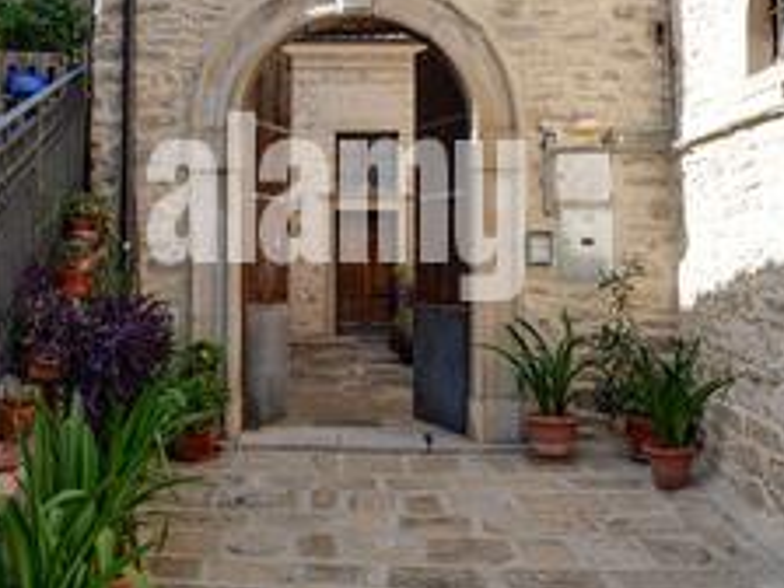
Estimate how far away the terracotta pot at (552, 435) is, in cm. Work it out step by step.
Edges: (525, 437), (579, 437)
Physical size: about 35.0 cm
Size in pixels = 579 - 525 = 54 px
Focal length: about 800 px
Depth = focal length * physical size / size in pixels = 800 * 35.0 / 54 = 518.5 cm
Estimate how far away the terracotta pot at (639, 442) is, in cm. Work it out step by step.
Edges: (637, 414), (637, 462)
Physical size: about 31.2 cm
Size in pixels = 462 - 414 = 48 px
Depth = focal length * physical size / size in pixels = 800 * 31.2 / 48 = 520.0 cm
